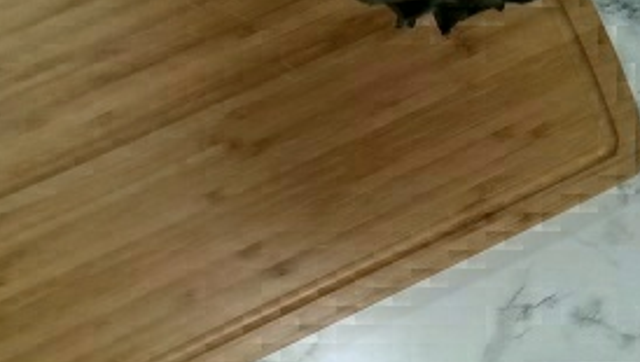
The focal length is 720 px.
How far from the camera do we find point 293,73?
40.2 centimetres

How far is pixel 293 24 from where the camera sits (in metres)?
0.408

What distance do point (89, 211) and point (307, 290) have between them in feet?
0.409

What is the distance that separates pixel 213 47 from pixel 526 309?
0.226 m

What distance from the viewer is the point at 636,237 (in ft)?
1.339

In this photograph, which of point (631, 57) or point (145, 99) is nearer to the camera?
point (145, 99)

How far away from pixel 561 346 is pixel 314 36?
0.217 m

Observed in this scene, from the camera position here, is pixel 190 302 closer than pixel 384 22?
Yes

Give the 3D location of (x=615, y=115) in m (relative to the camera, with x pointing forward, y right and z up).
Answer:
(0.400, 0.162, 0.036)

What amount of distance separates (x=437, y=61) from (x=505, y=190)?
0.080 m

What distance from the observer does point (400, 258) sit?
1.268ft

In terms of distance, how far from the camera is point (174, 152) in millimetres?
394

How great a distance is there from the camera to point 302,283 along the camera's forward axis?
0.382 meters

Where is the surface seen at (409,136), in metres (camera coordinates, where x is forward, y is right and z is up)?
(0.397, 0.049, 0.024)

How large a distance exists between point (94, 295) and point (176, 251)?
1.89 inches

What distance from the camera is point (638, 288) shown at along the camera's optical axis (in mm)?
404

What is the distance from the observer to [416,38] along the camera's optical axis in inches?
16.02

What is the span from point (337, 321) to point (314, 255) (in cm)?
3.6

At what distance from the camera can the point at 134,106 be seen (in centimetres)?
39.8

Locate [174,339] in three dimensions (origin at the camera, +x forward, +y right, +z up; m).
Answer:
(0.378, -0.076, -0.083)
